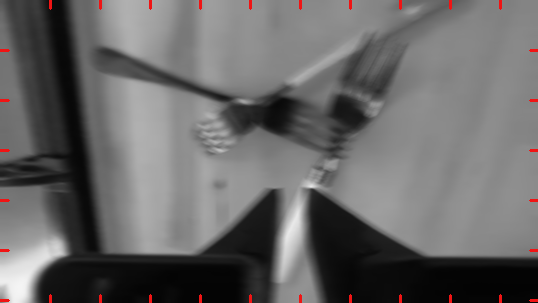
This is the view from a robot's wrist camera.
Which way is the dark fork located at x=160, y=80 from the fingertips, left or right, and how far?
From here, 3.1 inches to the left.
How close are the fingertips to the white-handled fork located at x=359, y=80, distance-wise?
2.9 inches from the fingertips.
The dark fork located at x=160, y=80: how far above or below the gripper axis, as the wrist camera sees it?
Nudge it 1.6 inches up.
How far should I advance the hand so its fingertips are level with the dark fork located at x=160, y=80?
I'd say 3.1 inches.
